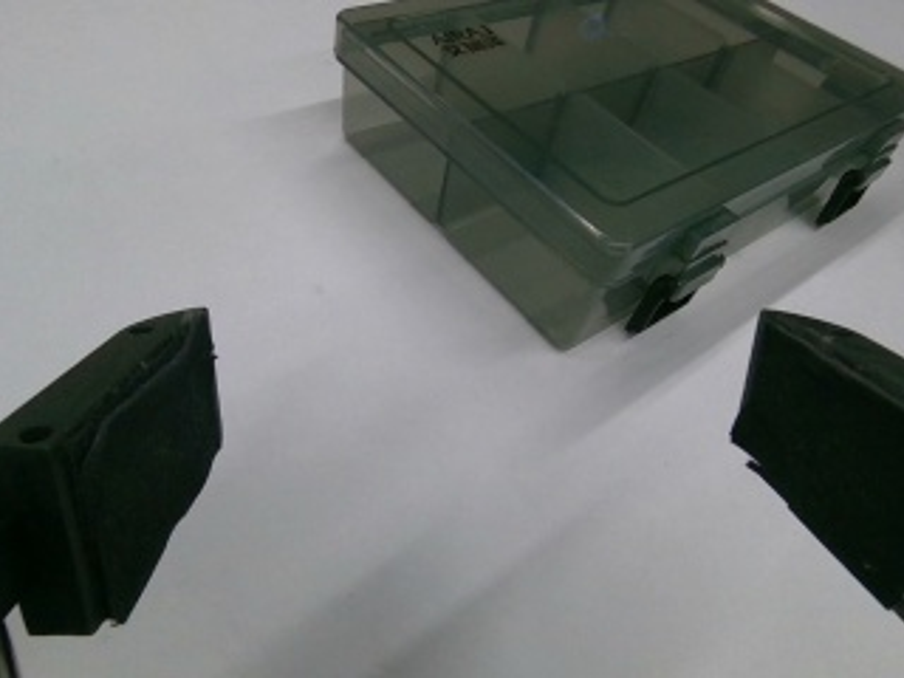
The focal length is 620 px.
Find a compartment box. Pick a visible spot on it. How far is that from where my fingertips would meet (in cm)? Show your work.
Where the fingertips would meet: at (495, 350), depth ≈ 11.2 cm
Compartment box: at (605, 134), depth ≈ 18.7 cm
Ahead = object depth - fingertip depth = 18.7 - 11.2 = 7.5 cm
Right of the fingertips ≈ 4.1 cm
Down from the fingertips ≈ -6.5 cm
Straight-line distance = sqrt(ahead^2 + right^2 + down^2) = sqrt(7.5^2 + 4.1^2 + (-6.5)^2) = 10.7 cm
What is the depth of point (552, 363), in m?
0.184
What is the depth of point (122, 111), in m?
0.230
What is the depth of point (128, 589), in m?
0.069
